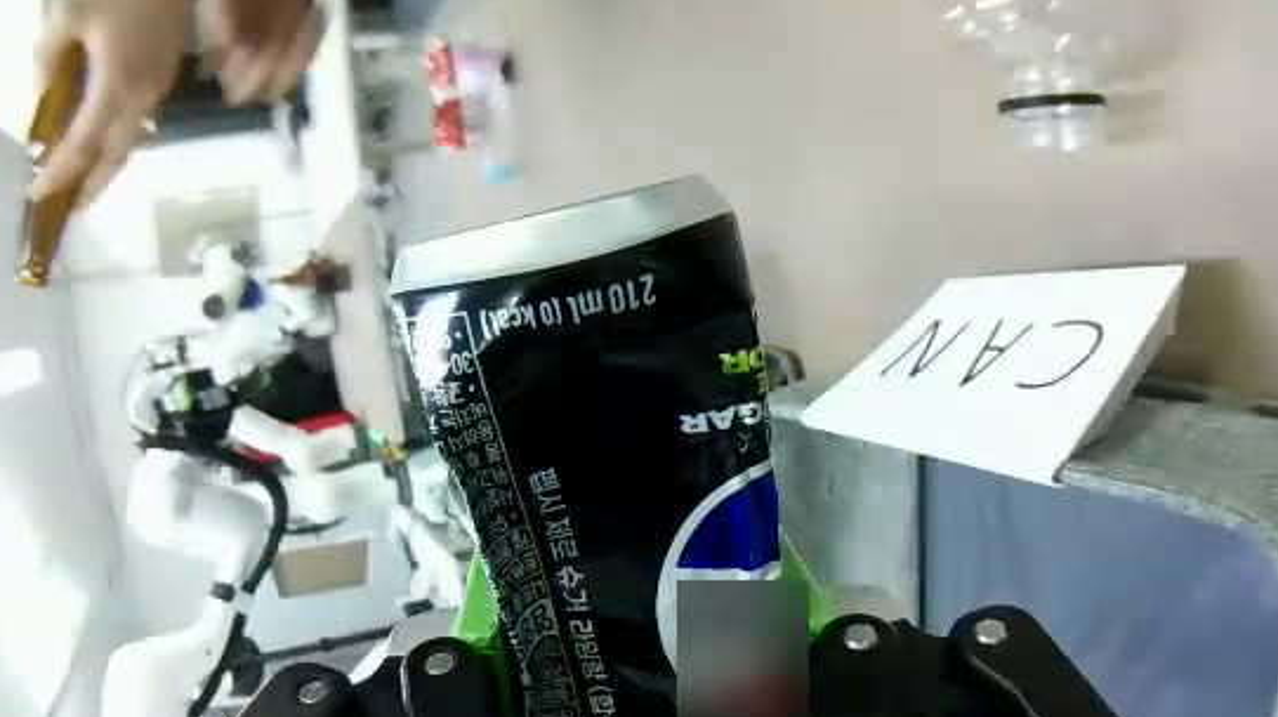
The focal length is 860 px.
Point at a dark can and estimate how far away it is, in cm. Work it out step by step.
Pixel: (593, 479)
Edge pixels: (479, 549), (772, 476)
Apparent span = √((772 − 479)² + (549 − 476)²) = 302 px
Actual span ≈ 4.1 cm
Distance from the camera = focal length × actual span / apparent span = 860 × 4.1 / 302 = 11.7 cm
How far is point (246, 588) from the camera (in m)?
1.002
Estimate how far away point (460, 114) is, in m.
0.978
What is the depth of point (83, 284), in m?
5.203
